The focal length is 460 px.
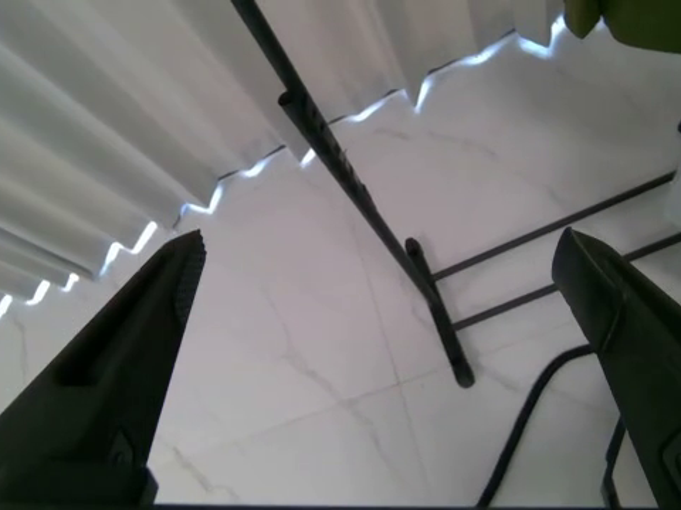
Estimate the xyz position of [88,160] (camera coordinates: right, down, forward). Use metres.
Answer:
(-0.739, -0.278, 1.347)

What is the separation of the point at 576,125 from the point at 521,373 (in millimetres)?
690

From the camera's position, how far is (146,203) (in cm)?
154.5

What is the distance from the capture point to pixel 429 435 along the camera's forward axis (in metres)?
1.02

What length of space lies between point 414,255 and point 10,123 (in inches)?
43.16

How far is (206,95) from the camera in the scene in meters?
1.34

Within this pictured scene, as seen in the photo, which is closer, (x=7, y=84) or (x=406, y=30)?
(x=7, y=84)

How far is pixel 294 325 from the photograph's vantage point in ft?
4.24

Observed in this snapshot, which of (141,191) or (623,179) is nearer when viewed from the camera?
(623,179)

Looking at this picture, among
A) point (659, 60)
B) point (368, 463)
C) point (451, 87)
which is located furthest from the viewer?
point (451, 87)

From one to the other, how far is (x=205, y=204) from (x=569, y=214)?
3.770 ft

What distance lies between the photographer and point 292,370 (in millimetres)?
1228

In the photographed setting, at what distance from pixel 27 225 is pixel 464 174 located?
136.6cm

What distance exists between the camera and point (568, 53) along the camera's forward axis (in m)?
1.33

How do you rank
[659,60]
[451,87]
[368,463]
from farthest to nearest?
[451,87] > [659,60] > [368,463]

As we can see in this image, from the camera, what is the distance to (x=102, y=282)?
1.67 metres

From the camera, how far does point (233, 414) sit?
4.062 ft

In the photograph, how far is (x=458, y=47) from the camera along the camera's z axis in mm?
1424

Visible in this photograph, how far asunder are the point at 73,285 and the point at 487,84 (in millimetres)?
1624

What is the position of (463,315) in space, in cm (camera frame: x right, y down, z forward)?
(30.1, 14.8, 112.3)

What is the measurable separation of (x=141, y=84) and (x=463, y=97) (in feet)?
3.09

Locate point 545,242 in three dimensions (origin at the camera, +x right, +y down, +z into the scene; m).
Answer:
(0.503, -0.029, 1.120)

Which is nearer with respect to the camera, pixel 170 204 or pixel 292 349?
pixel 292 349
